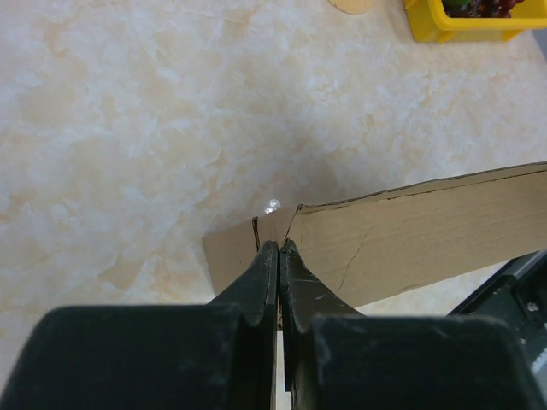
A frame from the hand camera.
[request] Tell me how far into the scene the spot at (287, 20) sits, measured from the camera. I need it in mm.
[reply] around 426 mm
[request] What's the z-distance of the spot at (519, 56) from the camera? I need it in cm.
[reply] around 58.0 cm
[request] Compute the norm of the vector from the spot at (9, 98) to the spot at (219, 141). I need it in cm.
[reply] around 19.7 cm
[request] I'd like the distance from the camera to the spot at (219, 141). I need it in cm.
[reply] around 37.0 cm
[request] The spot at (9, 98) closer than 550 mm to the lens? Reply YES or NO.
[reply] YES
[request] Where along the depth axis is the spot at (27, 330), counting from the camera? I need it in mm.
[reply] around 285 mm
